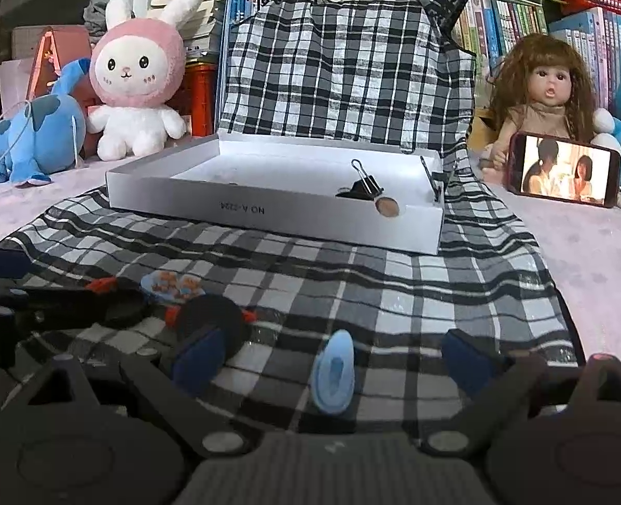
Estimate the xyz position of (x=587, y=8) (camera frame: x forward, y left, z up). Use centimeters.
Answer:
(46.0, -49.7, 44.2)

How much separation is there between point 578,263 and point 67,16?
1.053 metres

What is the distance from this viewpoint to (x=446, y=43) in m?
0.502

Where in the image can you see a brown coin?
(387, 207)

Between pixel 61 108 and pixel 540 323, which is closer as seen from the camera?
pixel 540 323

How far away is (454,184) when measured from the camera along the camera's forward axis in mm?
440

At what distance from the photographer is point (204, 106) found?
0.642 metres

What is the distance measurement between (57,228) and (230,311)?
229 millimetres

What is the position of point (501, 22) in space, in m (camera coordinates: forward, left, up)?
(0.540, -0.336, 0.412)

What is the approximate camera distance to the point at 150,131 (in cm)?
56.7

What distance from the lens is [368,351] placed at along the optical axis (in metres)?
0.180

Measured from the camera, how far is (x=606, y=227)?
333mm

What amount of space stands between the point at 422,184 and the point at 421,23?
0.307 meters

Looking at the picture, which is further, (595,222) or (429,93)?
(429,93)

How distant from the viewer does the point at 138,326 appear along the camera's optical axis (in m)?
0.189

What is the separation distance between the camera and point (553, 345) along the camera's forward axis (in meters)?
0.164

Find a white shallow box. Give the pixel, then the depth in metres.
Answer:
(268, 213), 0.293 metres

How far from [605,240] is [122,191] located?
469 mm

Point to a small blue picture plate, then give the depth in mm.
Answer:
(173,286), 208 mm

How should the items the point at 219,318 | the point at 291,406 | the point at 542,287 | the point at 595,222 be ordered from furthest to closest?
the point at 595,222, the point at 542,287, the point at 219,318, the point at 291,406
